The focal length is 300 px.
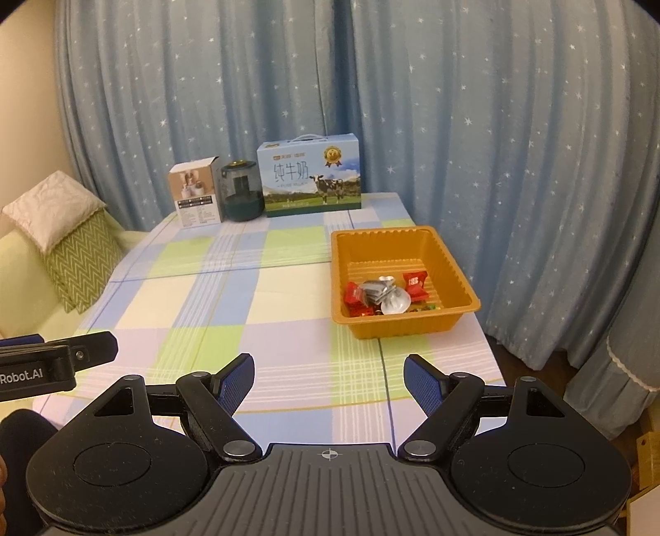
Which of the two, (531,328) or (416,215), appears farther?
(531,328)

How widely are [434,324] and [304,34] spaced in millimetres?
882

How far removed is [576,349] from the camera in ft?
3.646

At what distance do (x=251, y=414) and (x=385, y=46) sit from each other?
3.277 ft

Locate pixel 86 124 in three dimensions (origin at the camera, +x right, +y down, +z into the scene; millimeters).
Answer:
(-1275, -846, 1073)

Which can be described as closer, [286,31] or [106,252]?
[286,31]

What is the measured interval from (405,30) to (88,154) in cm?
162.5

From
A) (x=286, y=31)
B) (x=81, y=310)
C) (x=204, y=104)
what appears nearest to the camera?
(x=286, y=31)

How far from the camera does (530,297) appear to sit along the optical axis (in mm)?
1096

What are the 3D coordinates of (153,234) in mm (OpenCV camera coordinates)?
(-548, -161, 848)

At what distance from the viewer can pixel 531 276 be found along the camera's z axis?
1.059 meters

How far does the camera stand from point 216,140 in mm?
1047

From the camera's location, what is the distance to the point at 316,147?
75.9 cm

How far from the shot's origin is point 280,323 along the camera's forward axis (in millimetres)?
510

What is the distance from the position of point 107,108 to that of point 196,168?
968mm

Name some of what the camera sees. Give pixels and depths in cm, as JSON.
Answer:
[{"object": "orange tray", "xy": [413, 326], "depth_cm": 44.0}]

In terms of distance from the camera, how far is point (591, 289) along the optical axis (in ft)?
3.051

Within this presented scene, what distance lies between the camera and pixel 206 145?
107.0cm
